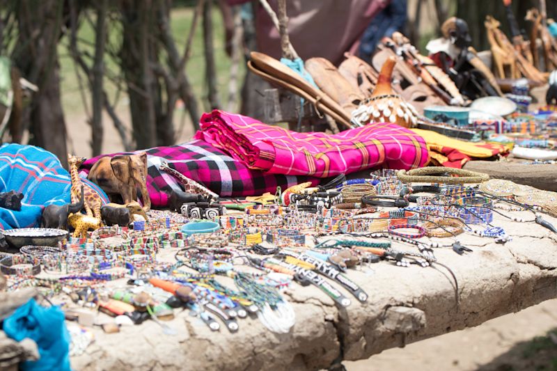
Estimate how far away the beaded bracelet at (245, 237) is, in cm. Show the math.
Edge pixels: (228, 239), (262, 235)
True size ≈ 13.3 cm
Size in the image = √((262 - 228)² + (239 - 235)²) = 34 px
Focal length ≈ 1560 px
Distance from the camera = focal length · true size / size in the image = 1560 · 13.3 / 34 = 610.2 cm
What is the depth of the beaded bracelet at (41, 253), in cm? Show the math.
Edge pixels: (19, 249), (62, 251)
True size ≈ 15.4 cm
Size in the image = √((62 - 19)² + (251 - 249)²) = 43 px
Distance from the camera = focal length · true size / size in the image = 1560 · 15.4 / 43 = 558.7 cm
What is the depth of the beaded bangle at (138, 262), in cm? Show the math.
Edge pixels: (122, 260), (156, 260)
True size ≈ 11.7 cm
Size in the image = 156 - 122 = 34 px
Distance from the camera = focal length · true size / size in the image = 1560 · 11.7 / 34 = 536.8 cm
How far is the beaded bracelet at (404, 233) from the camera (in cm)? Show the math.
Edge pixels: (388, 229), (426, 232)
True size ≈ 15.5 cm
Size in the image = √((426 - 388)² + (232 - 229)²) = 38 px
Distance from the camera = focal length · true size / size in the image = 1560 · 15.5 / 38 = 636.3 cm
